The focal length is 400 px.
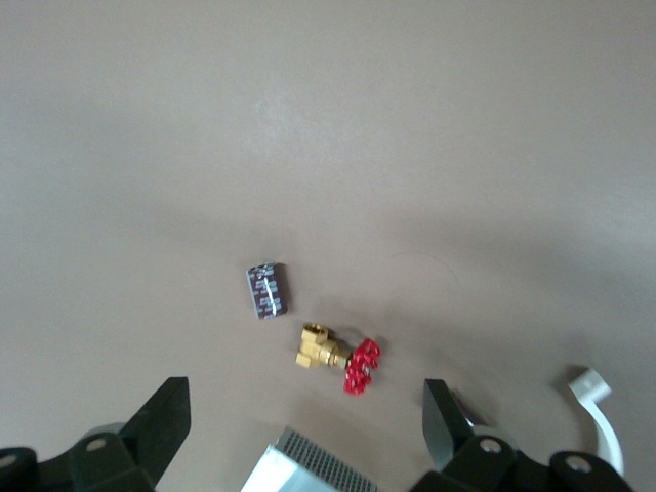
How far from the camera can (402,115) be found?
0.337 meters

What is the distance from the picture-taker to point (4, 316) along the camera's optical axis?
1.500ft

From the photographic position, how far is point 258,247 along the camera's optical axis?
0.381m

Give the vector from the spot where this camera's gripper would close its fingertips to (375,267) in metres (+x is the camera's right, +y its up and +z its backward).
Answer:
(0.051, 0.047, -0.197)

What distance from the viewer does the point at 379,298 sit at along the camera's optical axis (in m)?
0.365

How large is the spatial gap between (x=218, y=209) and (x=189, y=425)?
0.264 metres

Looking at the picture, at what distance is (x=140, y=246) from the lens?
1.337ft

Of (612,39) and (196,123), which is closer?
(612,39)

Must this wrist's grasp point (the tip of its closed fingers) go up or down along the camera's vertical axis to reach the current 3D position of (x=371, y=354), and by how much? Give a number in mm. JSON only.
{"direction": "down", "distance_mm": 27}

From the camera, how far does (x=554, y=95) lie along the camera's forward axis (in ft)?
1.022

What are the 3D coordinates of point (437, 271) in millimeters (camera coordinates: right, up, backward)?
(93, -18, -351)

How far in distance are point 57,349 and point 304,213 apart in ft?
1.092

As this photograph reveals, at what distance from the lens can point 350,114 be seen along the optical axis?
345 millimetres

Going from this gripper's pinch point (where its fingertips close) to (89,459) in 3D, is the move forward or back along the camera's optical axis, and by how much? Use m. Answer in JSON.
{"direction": "back", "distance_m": 0.066}

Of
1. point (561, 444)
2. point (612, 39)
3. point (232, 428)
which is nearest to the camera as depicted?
point (612, 39)

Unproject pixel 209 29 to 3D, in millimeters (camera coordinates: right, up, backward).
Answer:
(-111, 201, -359)

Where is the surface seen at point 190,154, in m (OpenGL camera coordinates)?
(-0.136, 0.093, -0.381)

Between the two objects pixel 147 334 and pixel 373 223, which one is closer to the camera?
pixel 373 223

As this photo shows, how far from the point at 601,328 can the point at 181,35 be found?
0.452 metres

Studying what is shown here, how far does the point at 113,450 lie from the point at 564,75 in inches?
14.46

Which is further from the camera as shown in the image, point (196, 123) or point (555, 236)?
point (196, 123)

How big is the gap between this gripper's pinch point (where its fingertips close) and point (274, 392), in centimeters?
25.6

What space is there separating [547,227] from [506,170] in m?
0.058

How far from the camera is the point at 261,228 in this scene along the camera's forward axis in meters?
0.378

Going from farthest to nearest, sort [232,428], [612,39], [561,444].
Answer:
[232,428] → [561,444] → [612,39]

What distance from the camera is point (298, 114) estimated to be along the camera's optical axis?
35.4cm

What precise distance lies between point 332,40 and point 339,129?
2.95 inches
